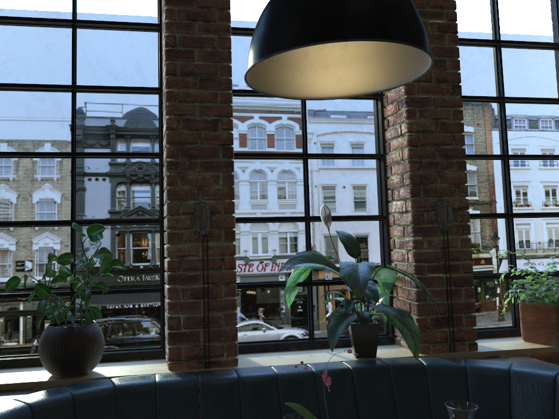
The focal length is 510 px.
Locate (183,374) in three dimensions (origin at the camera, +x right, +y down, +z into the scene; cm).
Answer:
(-41, 71, 219)

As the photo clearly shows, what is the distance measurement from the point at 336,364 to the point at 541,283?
1247 millimetres

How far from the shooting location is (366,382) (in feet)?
7.58

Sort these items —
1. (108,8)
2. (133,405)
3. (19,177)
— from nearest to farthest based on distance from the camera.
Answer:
(133,405) < (19,177) < (108,8)

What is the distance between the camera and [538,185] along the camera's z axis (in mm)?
3174

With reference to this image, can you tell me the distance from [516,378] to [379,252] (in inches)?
34.8

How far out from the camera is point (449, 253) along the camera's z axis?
266 centimetres

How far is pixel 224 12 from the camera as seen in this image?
7.96 ft

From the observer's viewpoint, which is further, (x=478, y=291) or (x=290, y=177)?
(x=478, y=291)

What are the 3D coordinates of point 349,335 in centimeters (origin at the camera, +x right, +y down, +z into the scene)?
(37, 67, 281)

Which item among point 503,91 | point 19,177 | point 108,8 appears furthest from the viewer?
point 503,91

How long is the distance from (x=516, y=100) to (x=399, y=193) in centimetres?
103

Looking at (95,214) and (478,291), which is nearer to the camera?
(95,214)

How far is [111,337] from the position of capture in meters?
2.47

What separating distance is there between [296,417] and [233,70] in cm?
180

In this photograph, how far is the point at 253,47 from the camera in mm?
1391

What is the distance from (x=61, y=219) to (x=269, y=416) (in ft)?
4.41

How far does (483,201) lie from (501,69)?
2.60 feet

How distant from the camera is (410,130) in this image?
265cm

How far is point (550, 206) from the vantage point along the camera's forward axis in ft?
10.5

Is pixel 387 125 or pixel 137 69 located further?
pixel 387 125

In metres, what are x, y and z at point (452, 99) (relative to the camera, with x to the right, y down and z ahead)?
(0.89, -0.57, 2.72)

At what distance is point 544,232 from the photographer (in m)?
3.16
